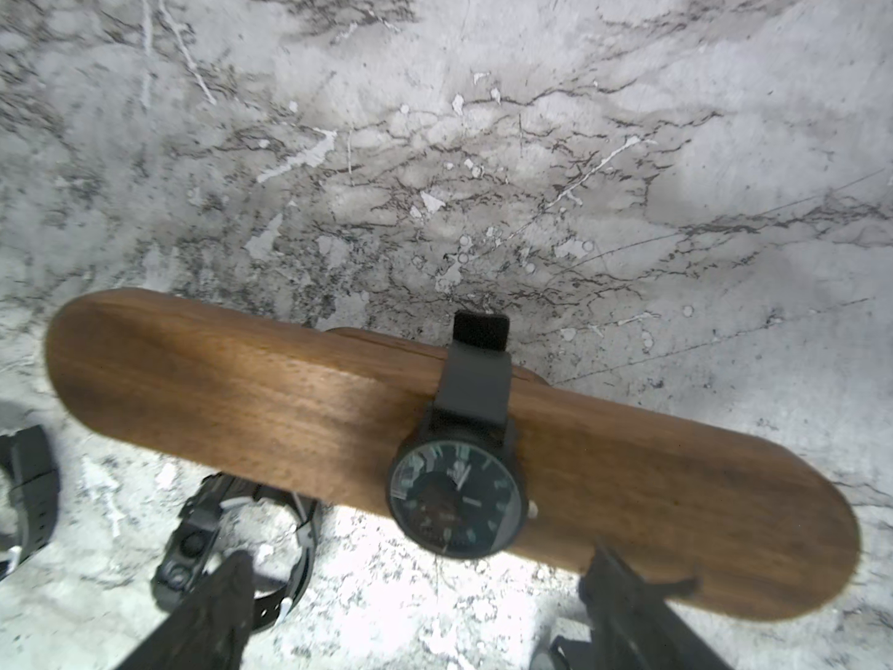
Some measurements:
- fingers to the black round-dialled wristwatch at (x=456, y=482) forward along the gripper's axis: 1.0 inches
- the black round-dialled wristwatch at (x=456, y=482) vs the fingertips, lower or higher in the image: higher
